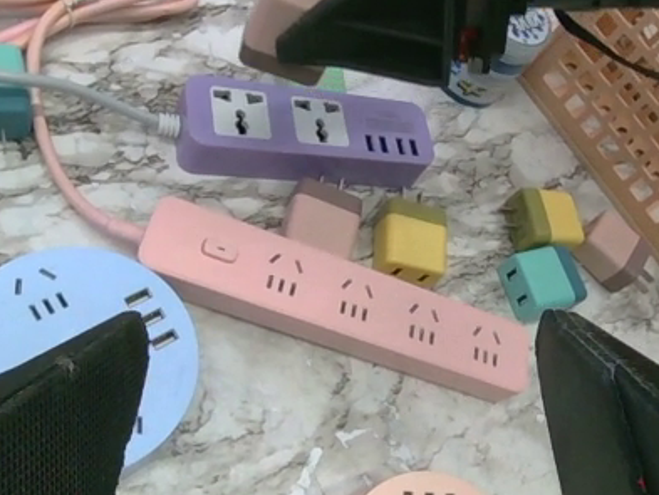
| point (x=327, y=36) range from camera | 32 centimeters. |
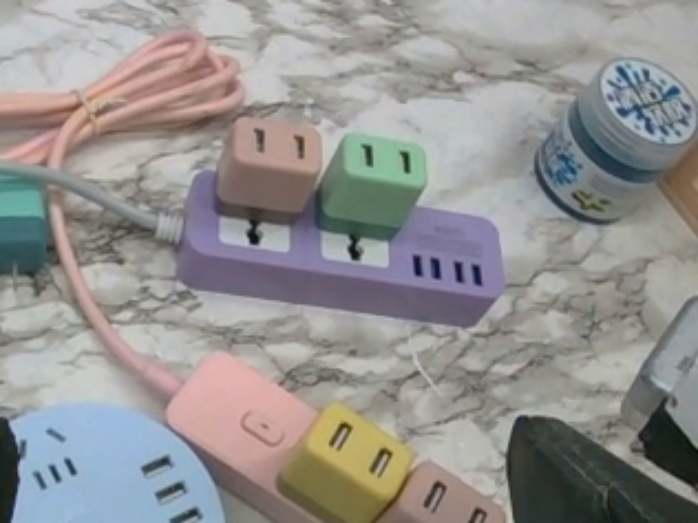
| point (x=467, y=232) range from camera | 49 centimeters. |
